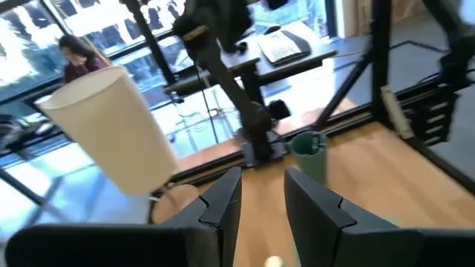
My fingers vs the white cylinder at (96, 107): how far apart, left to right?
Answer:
left: 25.4 centimeters
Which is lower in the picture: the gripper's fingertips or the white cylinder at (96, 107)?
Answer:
the gripper's fingertips
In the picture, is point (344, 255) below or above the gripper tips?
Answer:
below
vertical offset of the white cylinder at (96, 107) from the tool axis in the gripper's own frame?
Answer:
down: 3.8 centimeters
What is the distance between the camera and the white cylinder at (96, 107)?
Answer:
about 40.5 centimeters
